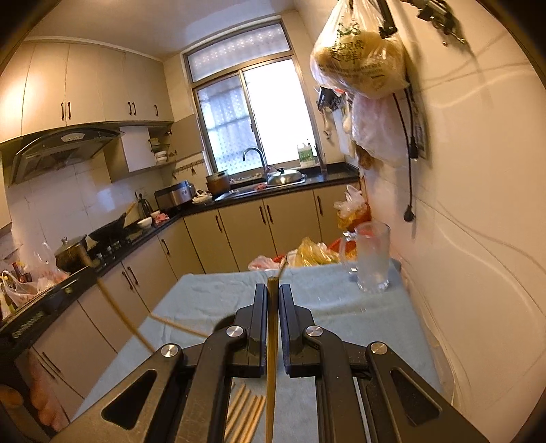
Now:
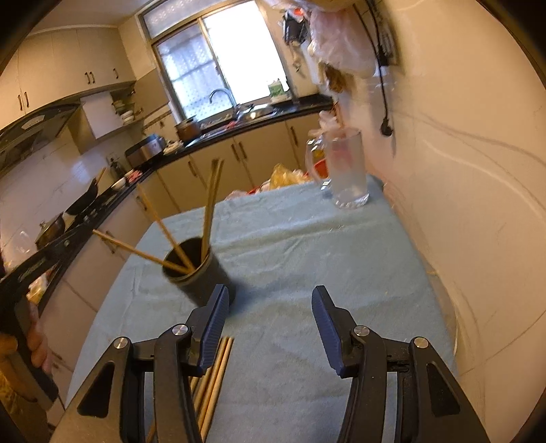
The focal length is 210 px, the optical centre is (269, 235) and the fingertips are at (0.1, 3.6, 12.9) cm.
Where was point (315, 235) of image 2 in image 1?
[341, 316]
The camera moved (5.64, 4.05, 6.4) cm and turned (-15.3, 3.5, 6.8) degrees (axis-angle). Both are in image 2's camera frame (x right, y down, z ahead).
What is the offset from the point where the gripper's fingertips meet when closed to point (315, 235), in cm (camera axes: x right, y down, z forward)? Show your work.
Same point in image 1: (341, 316)
Lens distortion: too large to triangulate
Estimated depth ≈ 37.9 cm
Right of the camera ≈ 8.5 cm
Down from the camera ≈ 0.0 cm
From the fingertips = (right, down, depth) - fingertips = (8.5, 0.0, 37.9) - (0.1, 3.6, 12.9) = (8.4, -3.6, 25.0) cm
Between the fingers? no
